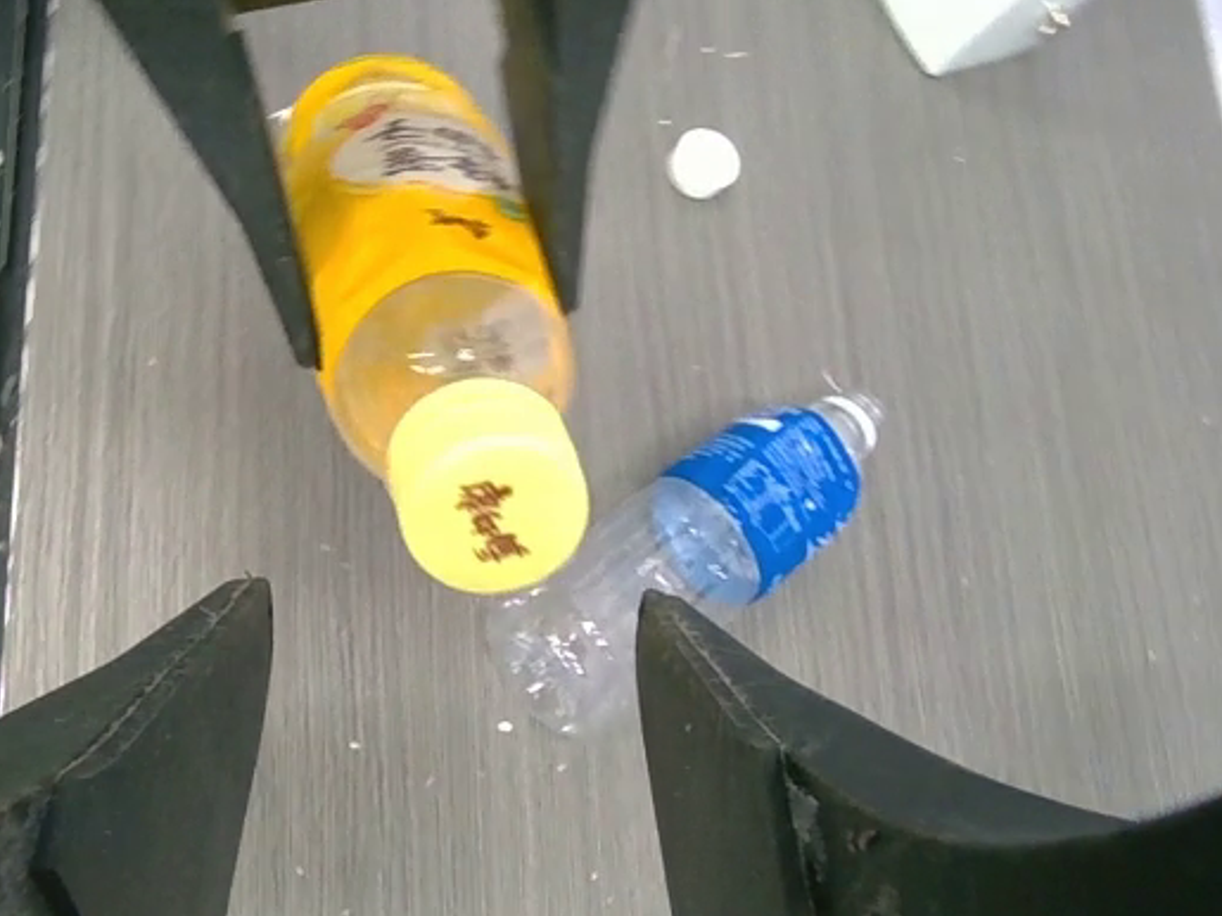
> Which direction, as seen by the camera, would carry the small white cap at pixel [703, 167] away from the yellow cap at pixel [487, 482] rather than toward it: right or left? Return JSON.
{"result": "right"}
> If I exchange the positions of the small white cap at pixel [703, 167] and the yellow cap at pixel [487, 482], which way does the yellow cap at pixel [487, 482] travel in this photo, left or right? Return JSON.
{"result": "right"}
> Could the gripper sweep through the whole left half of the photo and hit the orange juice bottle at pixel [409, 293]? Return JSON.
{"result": "yes"}
